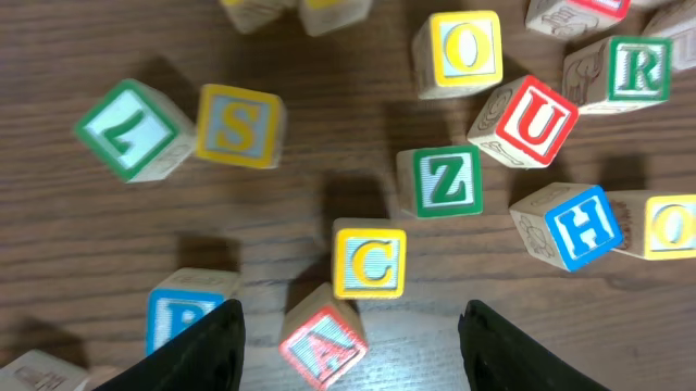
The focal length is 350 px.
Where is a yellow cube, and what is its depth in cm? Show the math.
Location: (243, 114)
Edge pixels: (235, 164), (246, 90)
Size in the image = sqrt((246 - 235)^2 + (164 - 90)^2) = 75 px
Actual size: about 3.0 cm
Distance = focal length * actual size / size in the image = 350 * 3.0 / 75 = 14.0 cm
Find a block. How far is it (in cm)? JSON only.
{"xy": [136, 130], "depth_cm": 13.6}
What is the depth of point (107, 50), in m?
0.16
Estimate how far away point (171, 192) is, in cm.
16.9
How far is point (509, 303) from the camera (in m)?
0.19
